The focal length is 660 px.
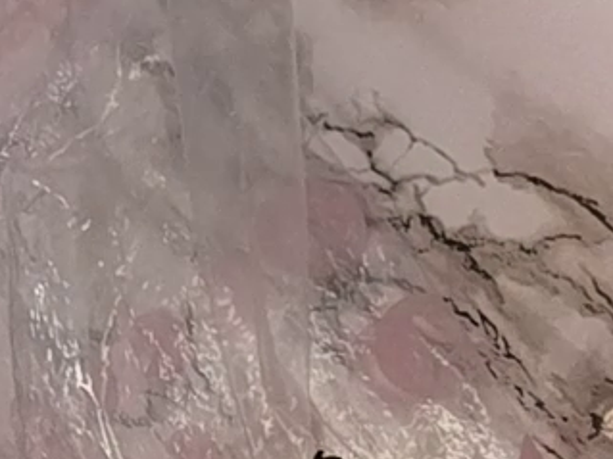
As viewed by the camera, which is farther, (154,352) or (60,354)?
(60,354)

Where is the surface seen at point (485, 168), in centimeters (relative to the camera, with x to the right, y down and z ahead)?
(4.2, -1.4, 15.3)

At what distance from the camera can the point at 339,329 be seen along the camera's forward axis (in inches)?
6.89

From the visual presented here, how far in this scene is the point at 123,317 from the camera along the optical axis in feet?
0.742

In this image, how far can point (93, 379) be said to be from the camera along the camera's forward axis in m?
0.234

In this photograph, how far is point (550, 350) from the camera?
0.140m

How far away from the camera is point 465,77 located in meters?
0.157

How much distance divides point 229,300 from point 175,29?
0.316 ft

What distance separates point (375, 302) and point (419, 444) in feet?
0.125

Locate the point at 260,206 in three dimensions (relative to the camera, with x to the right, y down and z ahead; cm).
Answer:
(-1.4, -0.7, 19.5)

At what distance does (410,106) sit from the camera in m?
0.166

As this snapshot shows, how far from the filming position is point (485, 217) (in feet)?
0.499

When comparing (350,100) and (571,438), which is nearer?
(571,438)

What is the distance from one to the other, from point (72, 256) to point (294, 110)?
0.110 meters

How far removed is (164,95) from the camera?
22.1 centimetres

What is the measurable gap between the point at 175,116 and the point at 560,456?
15.7 cm

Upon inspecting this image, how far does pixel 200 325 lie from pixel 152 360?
0.026 metres

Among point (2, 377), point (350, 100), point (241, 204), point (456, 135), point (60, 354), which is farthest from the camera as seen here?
point (2, 377)

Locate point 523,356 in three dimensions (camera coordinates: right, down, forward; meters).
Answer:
(0.049, 0.029, 0.143)

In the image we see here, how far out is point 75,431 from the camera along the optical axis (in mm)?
238

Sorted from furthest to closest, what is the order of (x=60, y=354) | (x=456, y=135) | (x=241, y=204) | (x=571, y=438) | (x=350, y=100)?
(x=60, y=354) → (x=241, y=204) → (x=350, y=100) → (x=456, y=135) → (x=571, y=438)

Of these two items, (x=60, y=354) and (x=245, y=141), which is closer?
(x=245, y=141)

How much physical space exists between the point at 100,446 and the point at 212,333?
0.238 feet
